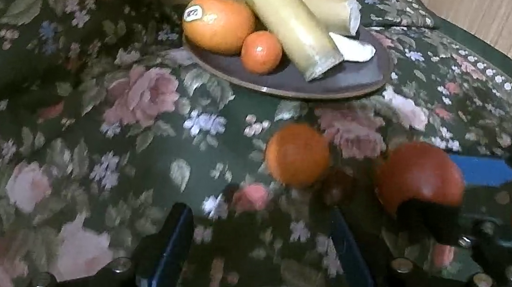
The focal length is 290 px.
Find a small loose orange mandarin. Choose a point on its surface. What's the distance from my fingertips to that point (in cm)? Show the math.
Where the fingertips would meet: pixel (261, 209), depth ≈ 13.1 cm
Small loose orange mandarin: pixel (296, 154), depth ≈ 15.5 cm
Ahead = object depth - fingertip depth = 15.5 - 13.1 = 2.4 cm
Right of the fingertips ≈ 1.9 cm
Down from the fingertips ≈ -2.4 cm
Straight-line distance = √(ahead² + right² + down²) = √(2.4² + 1.9² + (-2.4)²) = 3.9 cm
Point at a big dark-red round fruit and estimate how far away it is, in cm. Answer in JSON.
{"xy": [418, 177], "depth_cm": 12.9}
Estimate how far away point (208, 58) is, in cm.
22.1
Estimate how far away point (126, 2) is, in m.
0.236
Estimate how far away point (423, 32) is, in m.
0.363
